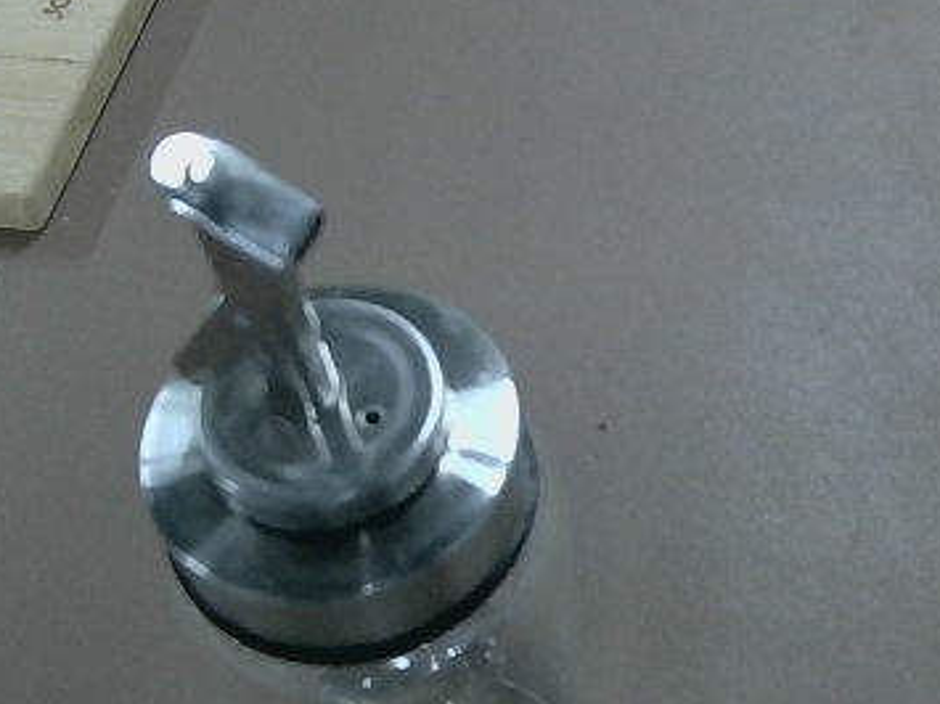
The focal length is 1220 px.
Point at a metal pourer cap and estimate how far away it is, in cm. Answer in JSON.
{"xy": [337, 464], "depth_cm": 15.2}
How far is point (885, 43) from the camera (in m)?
0.433
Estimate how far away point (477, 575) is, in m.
0.160
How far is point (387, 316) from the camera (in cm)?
16.5
